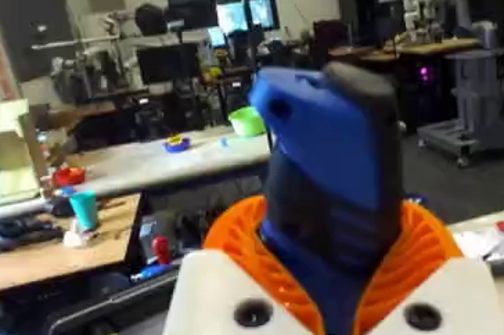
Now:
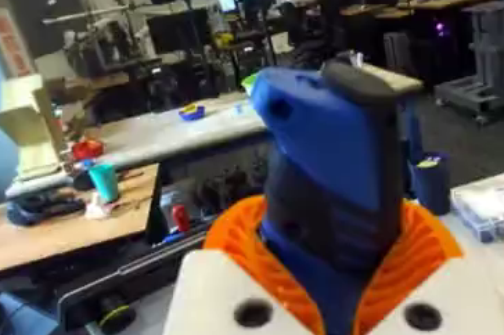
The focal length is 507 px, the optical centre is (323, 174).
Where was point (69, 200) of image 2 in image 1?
[47, 226]
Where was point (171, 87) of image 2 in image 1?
[156, 118]
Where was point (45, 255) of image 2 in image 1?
[18, 282]
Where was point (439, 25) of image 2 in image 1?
[423, 70]
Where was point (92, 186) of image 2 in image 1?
[71, 213]
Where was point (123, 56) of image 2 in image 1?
[111, 85]
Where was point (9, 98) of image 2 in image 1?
out of view
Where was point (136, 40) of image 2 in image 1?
[124, 70]
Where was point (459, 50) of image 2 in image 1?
[441, 95]
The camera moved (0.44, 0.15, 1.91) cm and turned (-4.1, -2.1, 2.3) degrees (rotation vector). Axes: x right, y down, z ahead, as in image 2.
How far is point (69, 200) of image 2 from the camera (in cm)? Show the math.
Same point in image 1: (47, 226)
Lens distortion: small
Corrected for the turn = (47, 226) rotated by (4.1, 2.1, -2.3) degrees = (74, 199)
Disparity in x = 74 - 69 = 5 px, too small to triangulate
Estimated depth ≈ 165.5 cm
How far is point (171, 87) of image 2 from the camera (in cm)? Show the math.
Same point in image 1: (156, 118)
Lens distortion: small
Corrected for the turn = (156, 118) rotated by (4.1, 2.1, -2.3) degrees = (172, 88)
Disparity in x = 172 - 171 = 1 px, too small to triangulate
Estimated depth ≈ 298.5 cm
